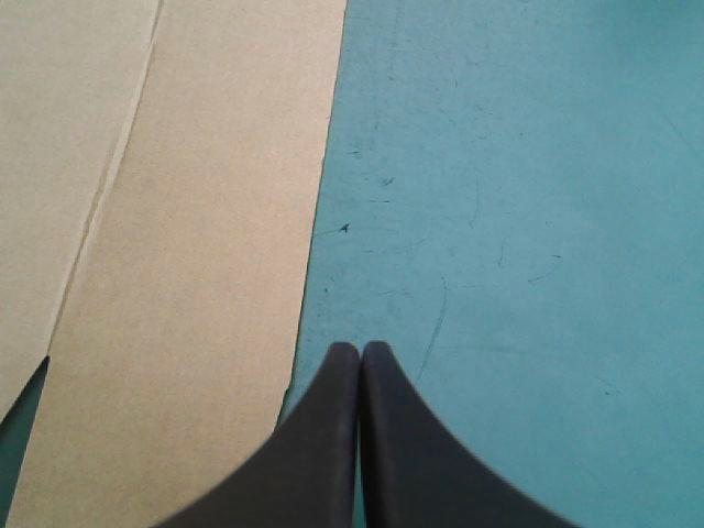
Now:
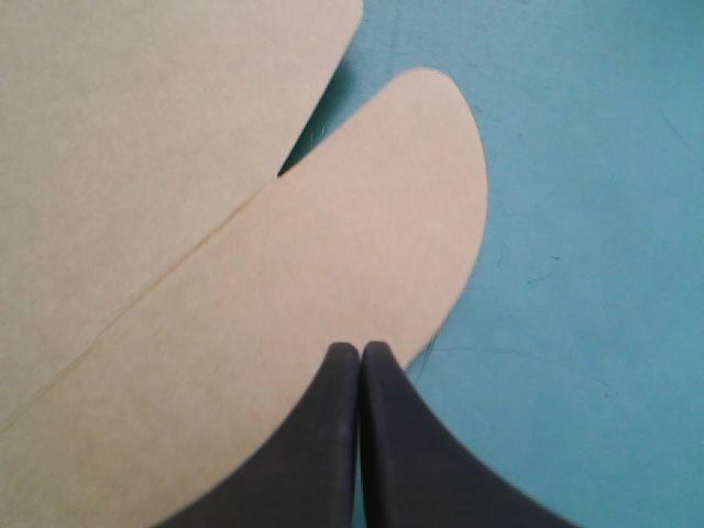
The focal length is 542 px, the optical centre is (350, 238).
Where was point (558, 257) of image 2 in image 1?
[559, 256]
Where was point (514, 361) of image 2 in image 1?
[515, 359]
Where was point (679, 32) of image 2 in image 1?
[680, 31]
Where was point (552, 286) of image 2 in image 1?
[553, 285]
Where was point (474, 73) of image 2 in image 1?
[475, 71]
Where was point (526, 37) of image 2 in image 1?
[527, 36]
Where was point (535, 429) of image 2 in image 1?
[536, 428]
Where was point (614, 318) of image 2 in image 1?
[615, 317]
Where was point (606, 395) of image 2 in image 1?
[607, 394]
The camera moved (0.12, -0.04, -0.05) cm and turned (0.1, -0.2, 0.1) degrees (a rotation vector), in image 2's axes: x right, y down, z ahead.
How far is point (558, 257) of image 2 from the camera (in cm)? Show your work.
Same point in image 1: (559, 256)
Lens distortion: small
With the camera's turn undone = (559, 256) rotated by (-0.1, 0.2, -0.1) degrees = (561, 257)
Shift in x = 561 - 558 = 3 px, too small to triangulate
Depth by eye ~ 26.1 cm
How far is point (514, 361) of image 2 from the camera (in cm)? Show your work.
Same point in image 1: (515, 359)
Lens distortion: small
With the camera's turn undone = (515, 359) rotated by (-0.1, 0.2, -0.1) degrees = (517, 360)
Shift in x = 517 - 514 = 3 px, too small to triangulate
Depth by eye ~ 24.1 cm
